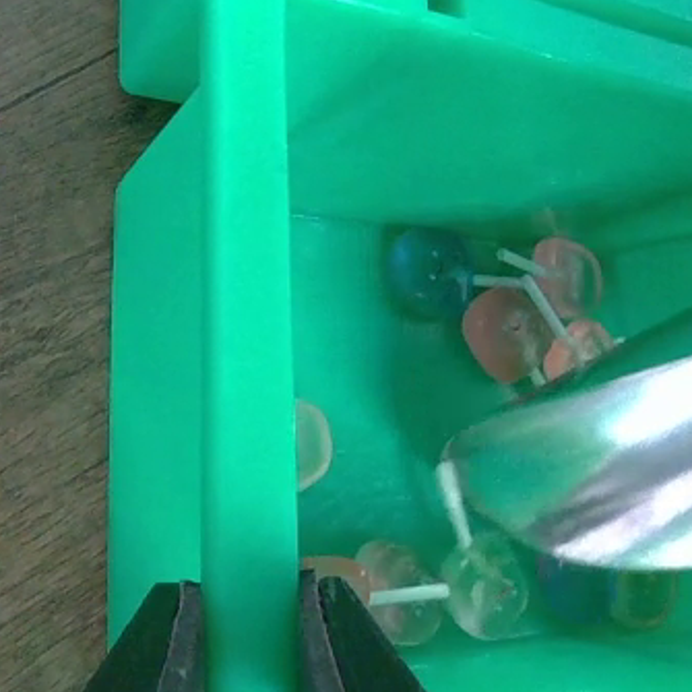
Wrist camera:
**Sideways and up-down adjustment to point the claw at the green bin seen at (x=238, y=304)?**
left 0.001 meters; up 0.036 meters

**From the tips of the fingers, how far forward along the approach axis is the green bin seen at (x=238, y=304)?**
0.012 meters

